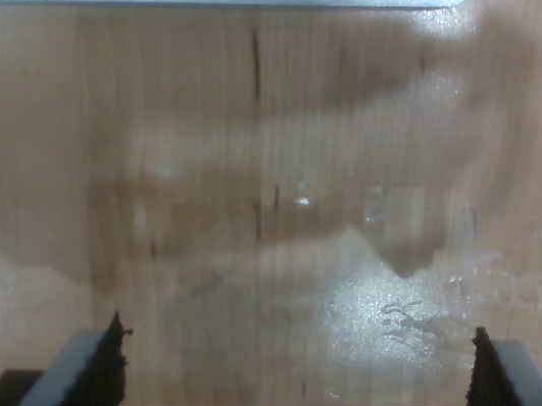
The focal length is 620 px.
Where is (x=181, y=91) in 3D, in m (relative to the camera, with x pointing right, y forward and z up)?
(-0.022, 0.151, 0.027)

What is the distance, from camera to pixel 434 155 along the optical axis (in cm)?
15.7

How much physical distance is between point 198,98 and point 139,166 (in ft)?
0.075

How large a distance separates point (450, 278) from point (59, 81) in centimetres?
11.1

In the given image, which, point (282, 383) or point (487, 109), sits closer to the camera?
point (487, 109)

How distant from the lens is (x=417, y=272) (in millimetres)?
166

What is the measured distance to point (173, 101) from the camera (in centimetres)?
15.1

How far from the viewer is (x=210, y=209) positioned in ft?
0.524

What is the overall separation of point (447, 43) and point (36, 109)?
0.328ft

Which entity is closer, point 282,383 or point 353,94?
point 353,94

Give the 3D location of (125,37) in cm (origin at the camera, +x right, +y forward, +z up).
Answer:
(-3.4, 14.7, 3.9)

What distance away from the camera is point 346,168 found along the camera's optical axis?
0.516 ft

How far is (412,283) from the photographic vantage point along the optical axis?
16.7 centimetres

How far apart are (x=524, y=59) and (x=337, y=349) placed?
9.0 centimetres

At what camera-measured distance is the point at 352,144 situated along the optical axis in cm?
15.6

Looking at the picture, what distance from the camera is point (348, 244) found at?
16.4 cm

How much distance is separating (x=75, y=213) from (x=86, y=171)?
0.037 ft

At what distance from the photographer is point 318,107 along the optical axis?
0.153 metres

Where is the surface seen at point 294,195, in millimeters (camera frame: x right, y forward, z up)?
(6, 159, 2)

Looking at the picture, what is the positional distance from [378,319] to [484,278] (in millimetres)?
31
